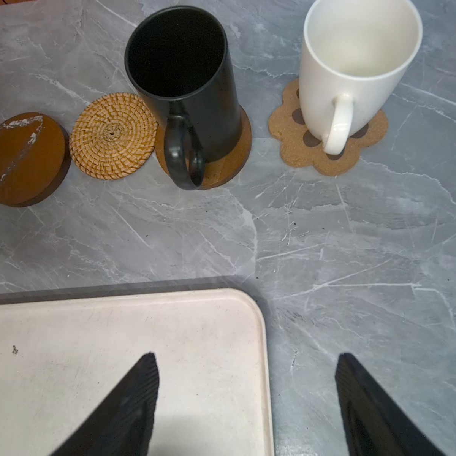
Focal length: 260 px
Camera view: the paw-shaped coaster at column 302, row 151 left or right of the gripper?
Right, no doubt.
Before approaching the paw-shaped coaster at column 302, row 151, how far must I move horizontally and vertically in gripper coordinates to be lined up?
Move the gripper 2.0 inches right and 1.2 inches up.
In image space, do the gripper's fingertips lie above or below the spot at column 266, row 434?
The gripper's fingertips appear above the spot at column 266, row 434 in the shot.
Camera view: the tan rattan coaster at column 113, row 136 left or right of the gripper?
Left, no doubt.
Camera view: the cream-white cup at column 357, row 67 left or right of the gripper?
Right, no doubt.
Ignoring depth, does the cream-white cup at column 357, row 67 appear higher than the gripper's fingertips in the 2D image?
Yes.
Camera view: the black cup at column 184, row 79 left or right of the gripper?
Left, no doubt.
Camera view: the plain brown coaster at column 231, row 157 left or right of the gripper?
Left, no doubt.
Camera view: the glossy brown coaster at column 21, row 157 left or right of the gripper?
Left, no doubt.
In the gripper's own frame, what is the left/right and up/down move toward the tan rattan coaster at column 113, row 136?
Go 6.6 inches left and 1.5 inches up.
